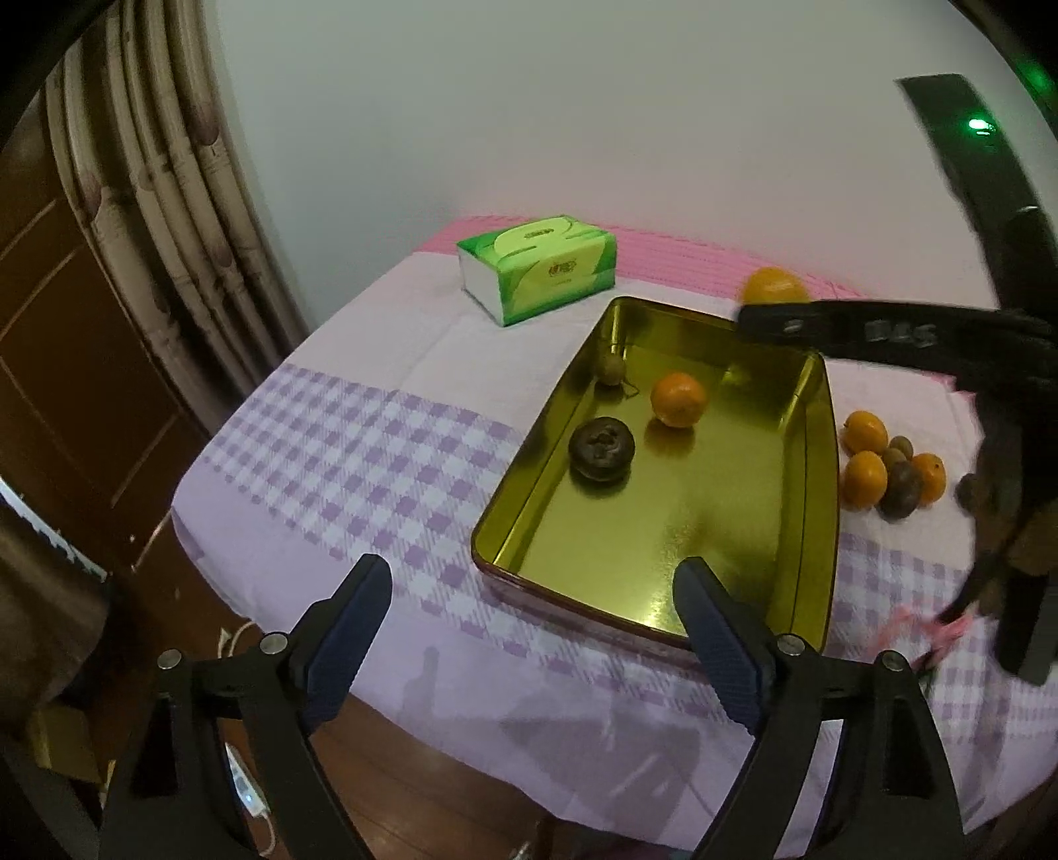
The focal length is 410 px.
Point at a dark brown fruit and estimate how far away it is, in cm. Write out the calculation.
Location: (600, 446)
Opposite edges: (568, 449), (634, 449)
Size in pixels = 634 - 568 = 66 px
Real size ≈ 4.0 cm
Distance from the camera = focal length × real size / size in pixels = 410 × 4.0 / 66 = 24.8 cm
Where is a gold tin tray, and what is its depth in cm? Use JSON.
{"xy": [740, 491], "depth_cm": 23.8}
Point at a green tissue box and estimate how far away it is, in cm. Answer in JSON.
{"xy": [527, 270], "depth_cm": 33.4}
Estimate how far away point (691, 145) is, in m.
0.374
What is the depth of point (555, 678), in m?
0.182
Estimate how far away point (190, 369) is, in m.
0.761
